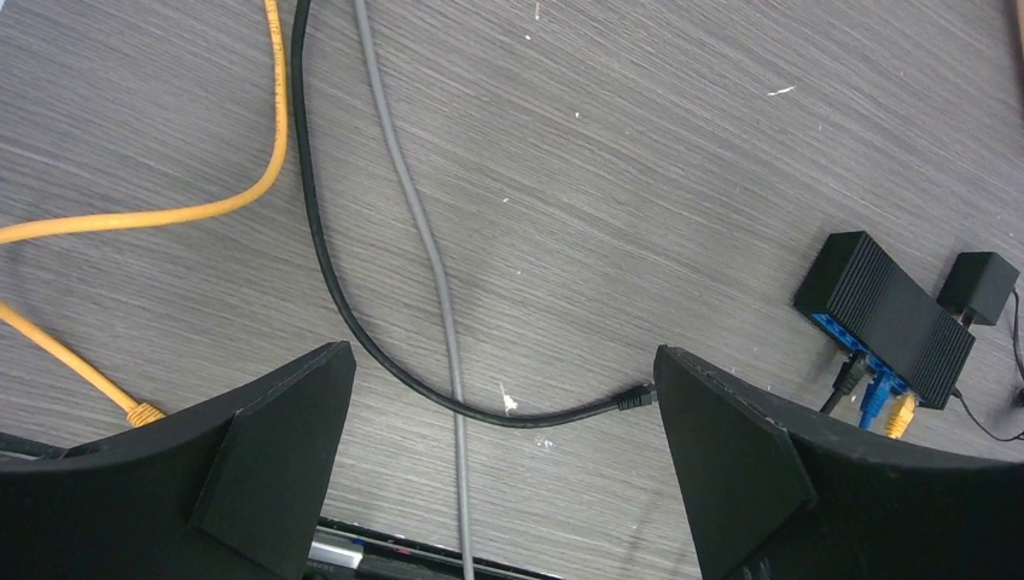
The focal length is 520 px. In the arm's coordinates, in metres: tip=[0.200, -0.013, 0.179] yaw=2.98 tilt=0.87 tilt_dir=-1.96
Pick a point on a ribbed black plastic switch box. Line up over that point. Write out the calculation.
Ribbed black plastic switch box: at (865, 302)
Where the gripper would land: (433, 312)
Offset right in the image ≈ 0.301 m
Offset up in the image ≈ 0.002 m
Image right, in the arm's axes = (cos(yaw), sin(yaw)) = (cos(2.98), sin(2.98)) = (-0.987, 0.161)
Image up, in the arm's axes = (-sin(yaw), cos(yaw)) = (-0.161, -0.987)
Move = offset right * image right + offset up * image up = 0.301 * (-0.987, 0.161) + 0.002 * (-0.161, -0.987) = (-0.297, 0.046) m
New position = tip + move = (0.200, -0.013) + (-0.297, 0.046) = (-0.097, 0.033) m
Distance to move = sqrt((-0.297)^2 + 0.046^2) = 0.301 m
Already lined up (within 0.02 m)? 0.301 >= 0.02, so no
